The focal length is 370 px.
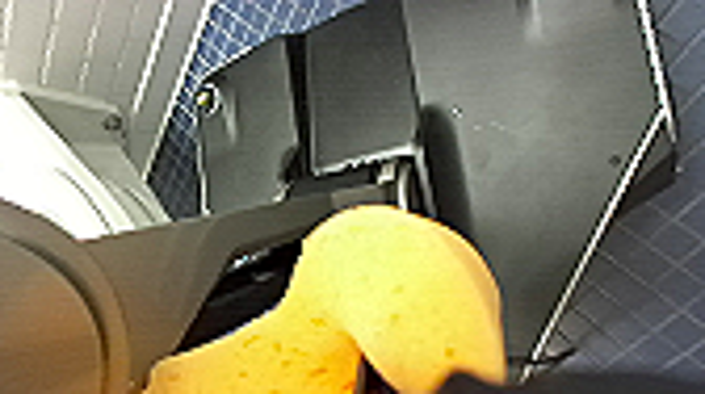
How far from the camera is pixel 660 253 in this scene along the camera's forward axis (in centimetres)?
60.3

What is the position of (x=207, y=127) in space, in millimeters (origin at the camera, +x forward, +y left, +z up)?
(657, 242, 130)

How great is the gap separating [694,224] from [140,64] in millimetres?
1222

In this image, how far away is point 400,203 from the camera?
378mm

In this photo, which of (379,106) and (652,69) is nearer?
(652,69)

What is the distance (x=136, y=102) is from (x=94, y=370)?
3.480 ft

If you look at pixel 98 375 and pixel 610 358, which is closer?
pixel 98 375

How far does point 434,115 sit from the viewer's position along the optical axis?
1.445ft

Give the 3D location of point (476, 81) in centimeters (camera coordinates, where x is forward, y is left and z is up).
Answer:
(41.7, -15.3, 13.6)

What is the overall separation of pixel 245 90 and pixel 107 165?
57.5cm

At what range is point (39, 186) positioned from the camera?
0.714m

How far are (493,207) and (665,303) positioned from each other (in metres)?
0.458

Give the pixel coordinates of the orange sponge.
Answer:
[388, 295]

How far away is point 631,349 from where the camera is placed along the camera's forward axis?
64.5 cm

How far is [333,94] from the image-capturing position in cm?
55.5

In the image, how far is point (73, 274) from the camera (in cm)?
13.0

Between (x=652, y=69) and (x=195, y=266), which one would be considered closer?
(x=195, y=266)

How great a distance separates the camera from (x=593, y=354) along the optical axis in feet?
2.216
